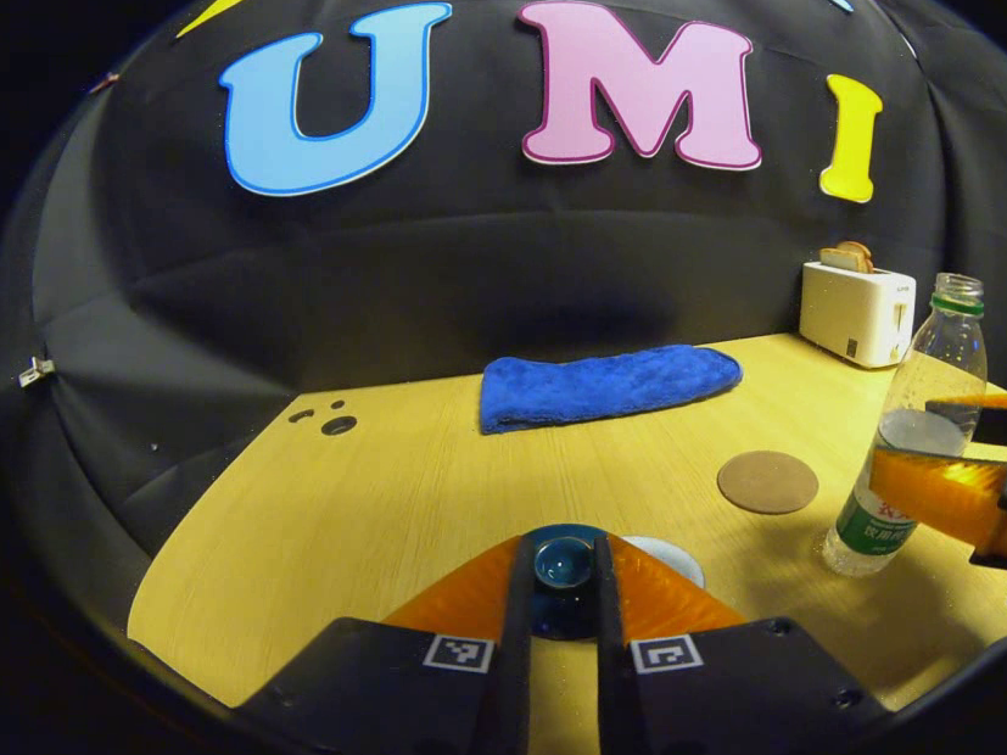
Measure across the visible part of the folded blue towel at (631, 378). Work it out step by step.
Real span ≈ 33.5 cm
Opposite edges: (480, 397), (740, 366)
Span in the image = √((740 − 480)² + (397 − 366)²) = 262 px
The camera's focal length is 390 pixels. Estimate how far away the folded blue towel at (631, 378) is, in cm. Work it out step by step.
Distance = focal length × real span ÷ span in the image = 390 × 33.5 ÷ 262 = 49.9 cm
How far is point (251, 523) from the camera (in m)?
0.278
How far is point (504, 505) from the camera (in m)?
0.318
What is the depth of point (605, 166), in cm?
43.6
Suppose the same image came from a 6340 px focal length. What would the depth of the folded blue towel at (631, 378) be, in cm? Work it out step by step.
Distance = focal length × real span ÷ span in the image = 6340 × 33.5 ÷ 262 = 810.6 cm
